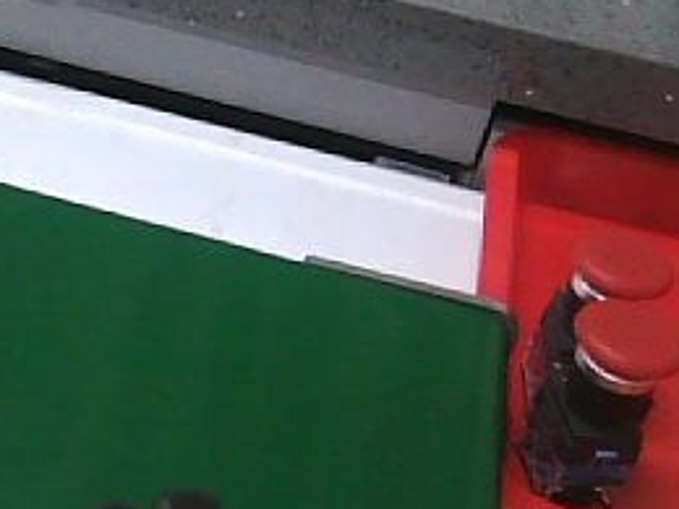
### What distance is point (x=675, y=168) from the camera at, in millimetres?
631

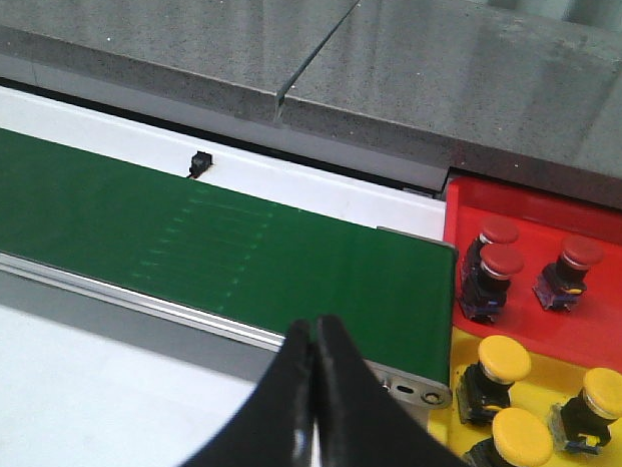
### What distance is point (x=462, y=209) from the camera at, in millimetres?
620

